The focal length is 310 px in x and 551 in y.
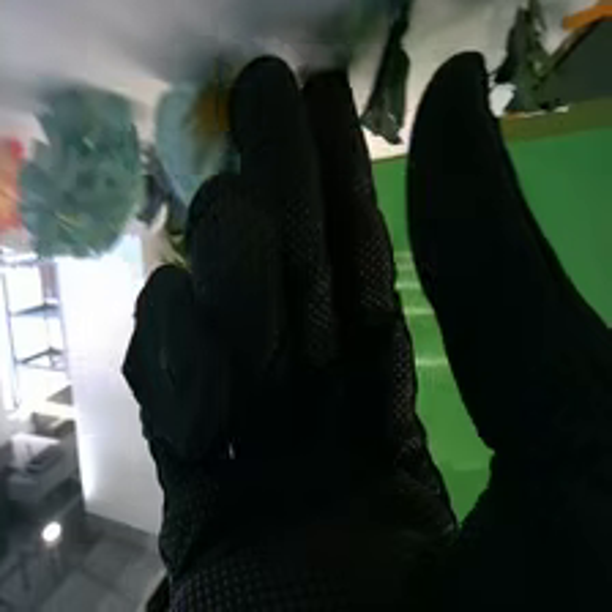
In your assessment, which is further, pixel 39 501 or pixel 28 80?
pixel 39 501

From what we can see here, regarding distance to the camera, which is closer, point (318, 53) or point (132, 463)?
point (318, 53)

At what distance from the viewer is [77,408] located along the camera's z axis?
2966 millimetres

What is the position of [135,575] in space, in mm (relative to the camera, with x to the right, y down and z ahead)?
(-1606, 1416, 2832)

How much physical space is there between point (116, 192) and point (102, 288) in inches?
124.32

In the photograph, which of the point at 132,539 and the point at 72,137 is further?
the point at 132,539

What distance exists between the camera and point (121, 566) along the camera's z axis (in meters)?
2.889

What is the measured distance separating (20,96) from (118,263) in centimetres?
299.5

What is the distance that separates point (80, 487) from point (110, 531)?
0.533m

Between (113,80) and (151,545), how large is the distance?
136.89 inches

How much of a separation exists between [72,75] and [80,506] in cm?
403.5

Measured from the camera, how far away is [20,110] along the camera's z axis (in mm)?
110

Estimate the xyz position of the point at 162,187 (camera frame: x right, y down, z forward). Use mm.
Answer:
(-85, -38, 178)

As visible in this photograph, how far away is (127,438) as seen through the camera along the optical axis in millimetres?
2859

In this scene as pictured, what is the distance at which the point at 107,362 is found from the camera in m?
2.808

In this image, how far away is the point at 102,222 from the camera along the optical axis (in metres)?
0.114

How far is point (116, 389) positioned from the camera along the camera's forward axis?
9.261 feet

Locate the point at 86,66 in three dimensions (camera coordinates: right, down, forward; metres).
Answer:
(-0.065, -0.039, 0.090)

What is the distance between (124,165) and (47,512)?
4.101 metres

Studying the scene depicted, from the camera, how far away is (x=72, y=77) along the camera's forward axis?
0.095 metres

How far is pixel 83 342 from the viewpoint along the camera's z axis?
9.364 feet
